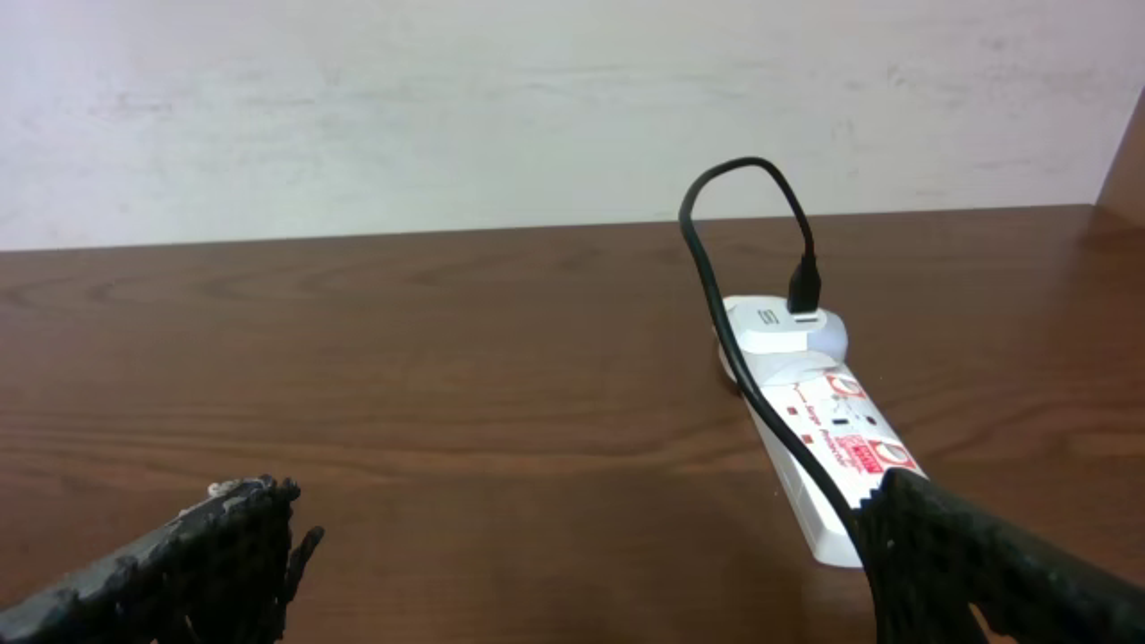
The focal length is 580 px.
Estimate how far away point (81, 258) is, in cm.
60.6
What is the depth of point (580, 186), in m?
0.59
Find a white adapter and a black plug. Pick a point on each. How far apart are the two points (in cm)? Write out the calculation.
White adapter: pixel (793, 346), depth ~ 32.6 cm
Black plug: pixel (805, 279), depth ~ 33.9 cm
Difference in the image plane ~ 4.0 cm
Depth difference = 33.9 - 32.6 = 1.3 cm
Total distance = sqrt(difference in the image plane**2 + depth difference**2) = sqrt(4.0**2 + 1.3**2) = 4.2 cm
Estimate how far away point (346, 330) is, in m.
0.46
